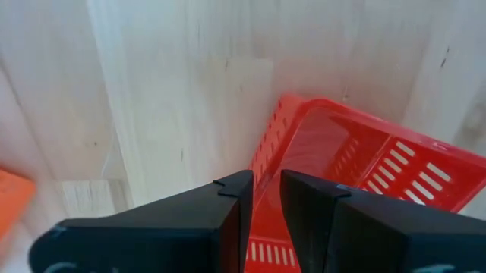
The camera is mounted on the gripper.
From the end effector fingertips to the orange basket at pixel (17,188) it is 5.8 in.
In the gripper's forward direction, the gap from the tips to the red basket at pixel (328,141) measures 2.3 in.
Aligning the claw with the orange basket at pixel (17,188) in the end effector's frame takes 5.6 in left and 0.8 in down.
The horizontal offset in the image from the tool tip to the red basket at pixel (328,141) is 1.8 in right.
